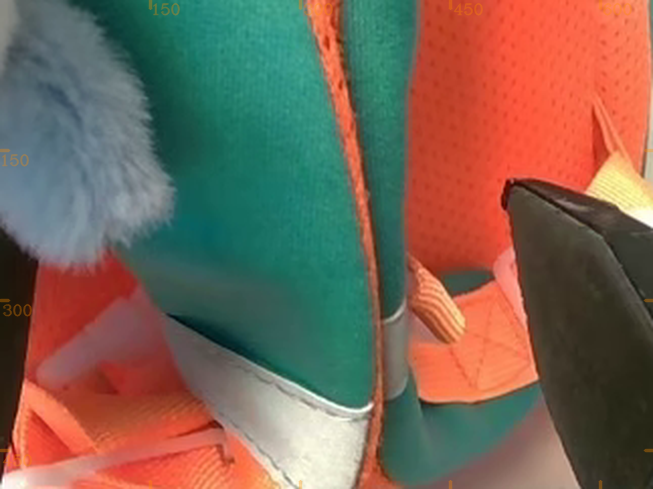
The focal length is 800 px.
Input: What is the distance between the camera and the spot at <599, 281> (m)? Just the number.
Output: 0.101
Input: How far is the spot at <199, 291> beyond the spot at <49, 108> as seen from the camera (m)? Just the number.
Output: 0.051
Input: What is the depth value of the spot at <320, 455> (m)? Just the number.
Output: 0.122
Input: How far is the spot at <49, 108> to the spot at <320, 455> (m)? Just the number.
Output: 0.071
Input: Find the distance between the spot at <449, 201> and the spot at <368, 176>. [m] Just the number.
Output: 0.096
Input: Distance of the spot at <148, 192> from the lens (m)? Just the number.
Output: 0.077
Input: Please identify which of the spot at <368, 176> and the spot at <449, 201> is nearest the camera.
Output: spot at <368, 176>
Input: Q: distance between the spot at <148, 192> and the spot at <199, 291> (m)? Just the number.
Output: 0.047
